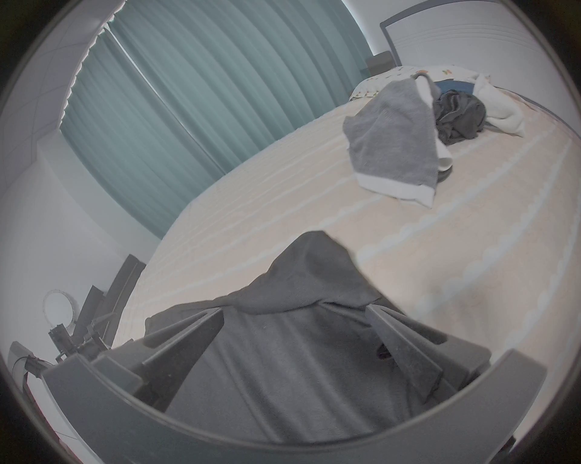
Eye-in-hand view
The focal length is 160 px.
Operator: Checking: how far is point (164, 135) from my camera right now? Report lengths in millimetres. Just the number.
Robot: 1066
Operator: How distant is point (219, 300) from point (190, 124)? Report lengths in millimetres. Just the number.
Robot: 1549
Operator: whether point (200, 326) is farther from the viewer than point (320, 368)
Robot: No.
